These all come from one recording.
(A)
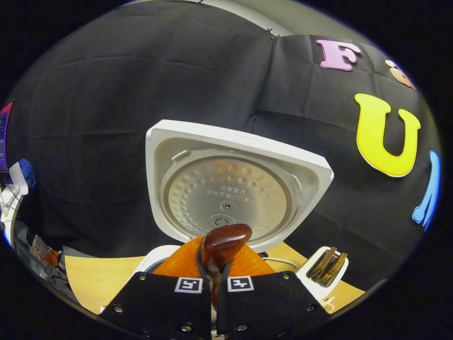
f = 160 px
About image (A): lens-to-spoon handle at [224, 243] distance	8.1 centimetres
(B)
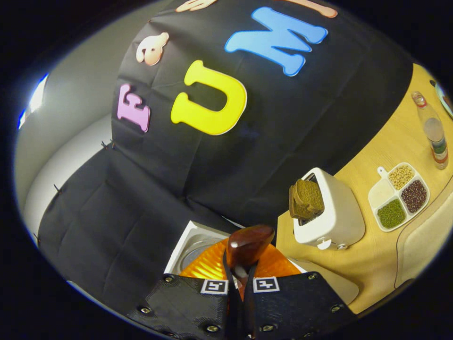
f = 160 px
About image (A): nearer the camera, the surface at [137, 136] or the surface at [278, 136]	the surface at [278, 136]
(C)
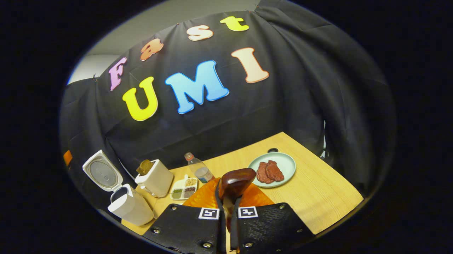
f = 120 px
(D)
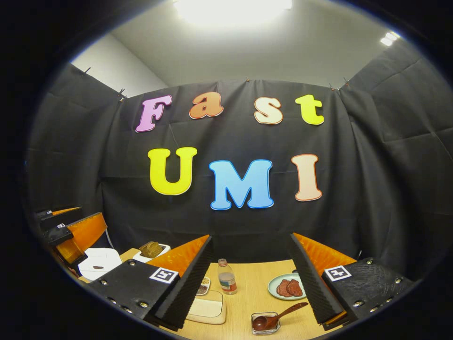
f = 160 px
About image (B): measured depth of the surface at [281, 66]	38.2 centimetres
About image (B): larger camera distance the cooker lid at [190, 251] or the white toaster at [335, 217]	the cooker lid
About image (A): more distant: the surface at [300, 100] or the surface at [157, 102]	the surface at [157, 102]
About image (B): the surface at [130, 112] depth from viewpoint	66.0 centimetres
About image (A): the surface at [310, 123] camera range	50.0 centimetres
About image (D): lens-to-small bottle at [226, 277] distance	41.9 centimetres
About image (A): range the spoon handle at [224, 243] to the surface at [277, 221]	15.5 centimetres
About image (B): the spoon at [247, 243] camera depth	7.8 centimetres
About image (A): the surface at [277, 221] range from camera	20.9 centimetres
